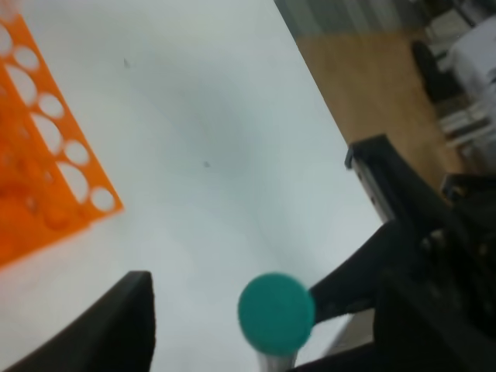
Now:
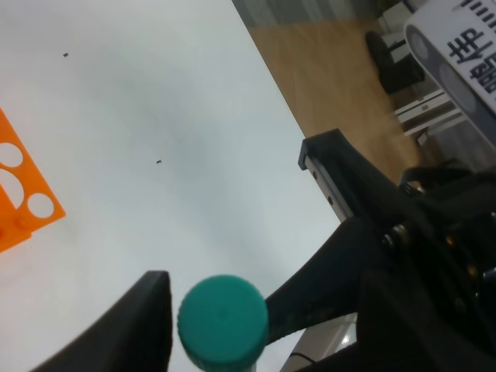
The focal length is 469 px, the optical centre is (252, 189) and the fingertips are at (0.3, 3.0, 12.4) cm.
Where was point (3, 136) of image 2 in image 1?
[71, 134]
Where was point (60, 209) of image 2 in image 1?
[118, 202]
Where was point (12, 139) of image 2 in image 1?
[78, 137]
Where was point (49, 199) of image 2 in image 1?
[109, 193]
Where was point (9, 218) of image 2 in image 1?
[73, 209]
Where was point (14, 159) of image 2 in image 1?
[79, 156]
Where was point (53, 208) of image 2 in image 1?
[112, 201]
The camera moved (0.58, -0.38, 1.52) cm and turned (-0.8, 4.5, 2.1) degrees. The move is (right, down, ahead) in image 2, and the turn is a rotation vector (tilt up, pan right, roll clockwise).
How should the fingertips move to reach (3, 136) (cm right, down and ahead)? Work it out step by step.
Same point in image 1: (71, 134)
Lens distortion: small
Without the rotation = (71, 134) rotated by (0.8, -4.5, -2.1) degrees = (25, 133)
Parallax in x = 25 - 3 = 22 px
Pixels from centre = 25 - 252 = -227 px
Depth = (focal length × move right - pixels from centre × move ahead) / parallax = (469 × 0.58 - (-227) × 1.52) / 22 = (272.02 - (-345.04)) / 22 = 617.06 / 22 = 28.0 cm
Right of the camera ≈ -14.7 cm
Down from the camera ≈ -3.1 cm
From the fingertips = (right, down, depth) - fingertips = (-14.7, -3.1, 28.0) - (0.3, 3.0, 12.4) = (-15.0, -6.1, 15.6) cm
Between the fingers? no
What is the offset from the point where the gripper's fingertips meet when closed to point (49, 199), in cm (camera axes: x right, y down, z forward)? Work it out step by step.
Same point in image 1: (109, 193)
Lens distortion: small
Without the rotation = (109, 193) rotated by (0.8, -4.5, -2.1) degrees = (68, 193)
Parallax in x = 68 - 49 = 19 px
Pixels from centre = 68 - 252 = -184 px
Depth = (focal length × move right - pixels from centre × move ahead) / parallax = (469 × 0.58 - (-184) × 1.52) / 19 = (272.02 - (-279.68)) / 19 = 551.7 / 19 = 29.0 cm
Right of the camera = (x - centre x) × depth / focal length = (49 - 252) × 29.0 / 469 = -12.6 cm
Down from the camera = (y - centre y) × depth / focal length = (199 - 189) × 29.0 / 469 = 0.6 cm
From the fingertips = (right, down, depth) - fingertips = (-12.6, 0.6, 29.0) - (0.3, 3.0, 12.4) = (-12.9, -2.4, 16.6) cm
Between the fingers? no
